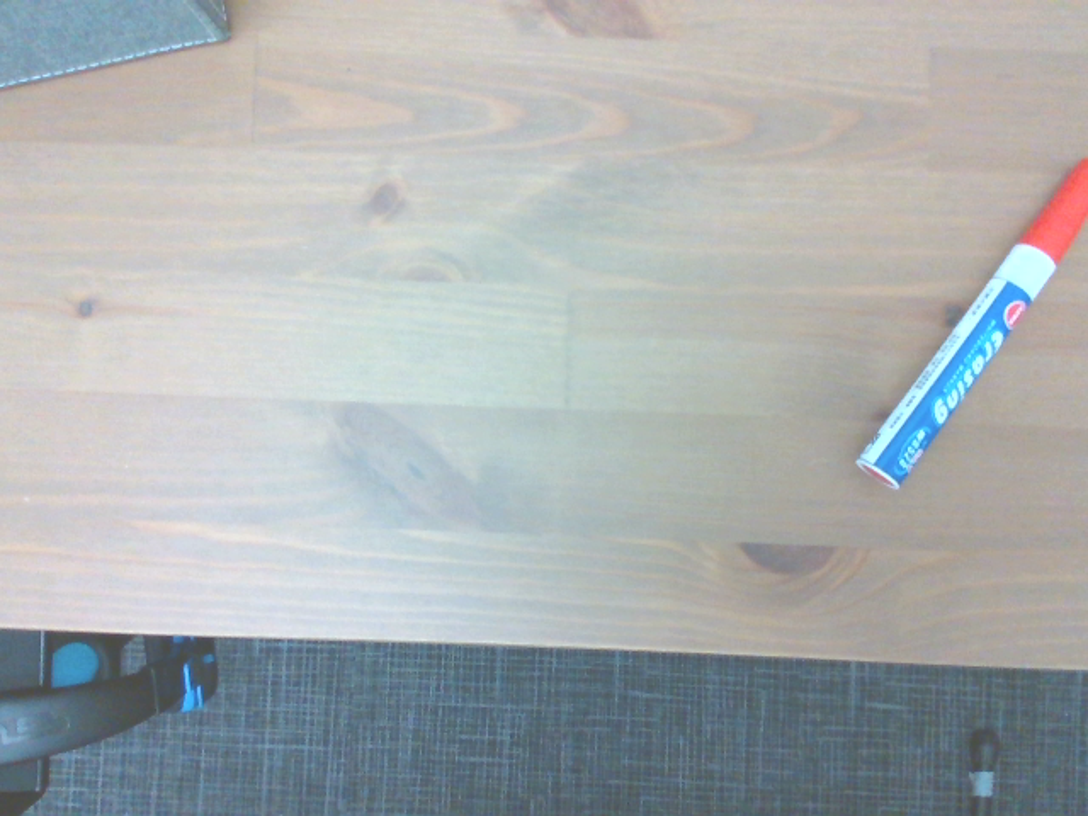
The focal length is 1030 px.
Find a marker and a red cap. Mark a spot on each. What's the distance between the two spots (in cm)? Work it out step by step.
Marker: pixel (1017, 281), depth ~ 35.3 cm
Red cap: pixel (1056, 228), depth ~ 35.5 cm
Offset across the image ~ 2.3 cm
Depth offset = 35.5 - 35.3 = 0.2 cm
Straight-line distance = sqrt(offset across the image**2 + depth offset**2) = sqrt(2.3**2 + 0.2**2) = 2.3 cm
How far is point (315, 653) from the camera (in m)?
1.034
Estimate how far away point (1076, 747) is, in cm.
102.3
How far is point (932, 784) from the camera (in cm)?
101.9
